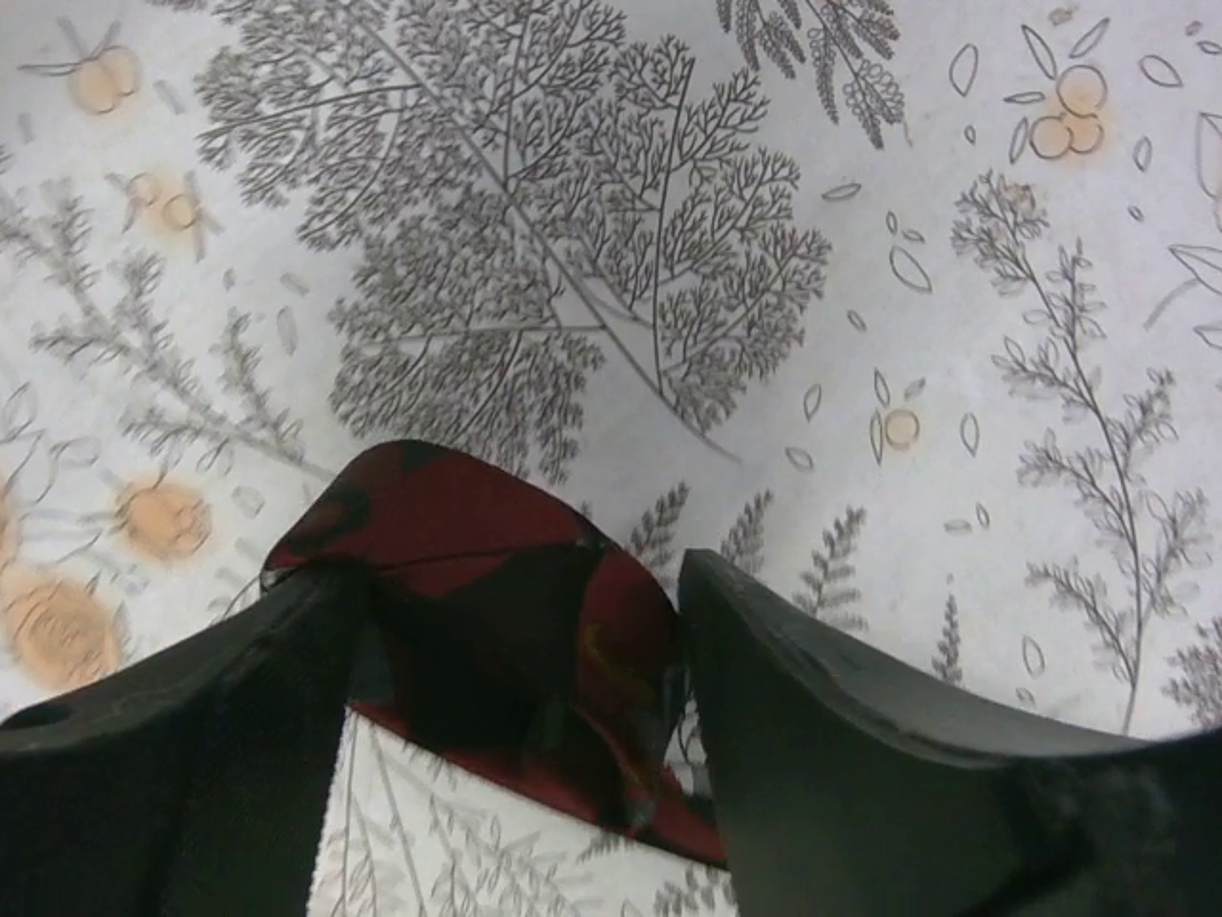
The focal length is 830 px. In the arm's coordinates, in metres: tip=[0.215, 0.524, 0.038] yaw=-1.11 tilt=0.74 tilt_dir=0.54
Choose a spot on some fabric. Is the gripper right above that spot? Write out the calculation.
Fabric: at (842, 276)
Where the gripper would land: (522, 569)
Error right in the picture ~ 0.062 m
Error up in the picture ~ 0.054 m
Picture right, in the arm's axes = (cos(yaw), sin(yaw)) = (cos(-1.11), sin(-1.11)) = (0.445, -0.896)
Picture up, in the arm's axes = (-sin(yaw), cos(yaw)) = (0.896, 0.445)
Move = error right * picture right + error up * picture up = 0.062 * (0.445, -0.896) + 0.054 * (0.896, 0.445) = (0.076, -0.032) m
New position = tip + move = (0.215, 0.524) + (0.076, -0.032) = (0.291, 0.492) m
Distance to move = sqrt(0.076**2 + (-0.032)**2) = 0.082 m
Lined up (within 0.02 m)? 0.082 >= 0.02, so no
